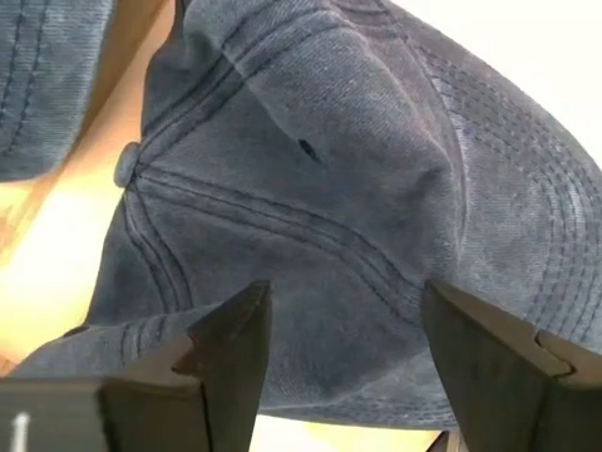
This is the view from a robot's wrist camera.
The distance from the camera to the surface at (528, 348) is 6.6 cm.
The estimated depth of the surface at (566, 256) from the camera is 13.2 cm.
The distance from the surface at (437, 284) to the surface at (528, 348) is 3.5 cm.
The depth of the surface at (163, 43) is 14.5 cm.
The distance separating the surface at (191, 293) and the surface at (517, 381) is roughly 11.6 cm.
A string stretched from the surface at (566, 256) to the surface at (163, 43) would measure 15.7 cm.
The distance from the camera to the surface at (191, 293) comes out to 15.2 cm.
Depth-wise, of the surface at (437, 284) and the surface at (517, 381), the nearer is the surface at (517, 381).
